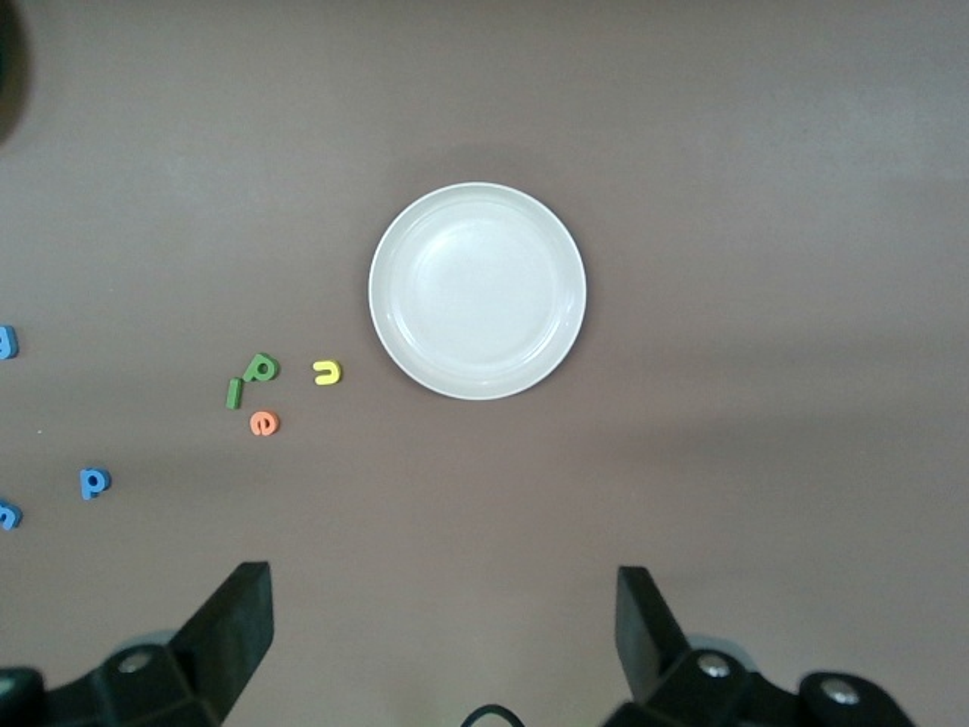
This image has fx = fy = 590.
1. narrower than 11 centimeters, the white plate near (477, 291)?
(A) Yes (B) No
B
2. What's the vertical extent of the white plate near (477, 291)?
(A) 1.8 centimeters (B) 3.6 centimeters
A
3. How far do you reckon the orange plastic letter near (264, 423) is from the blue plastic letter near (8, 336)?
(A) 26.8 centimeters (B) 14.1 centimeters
A
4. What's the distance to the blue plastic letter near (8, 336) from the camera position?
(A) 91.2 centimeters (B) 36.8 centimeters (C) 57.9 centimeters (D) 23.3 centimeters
C
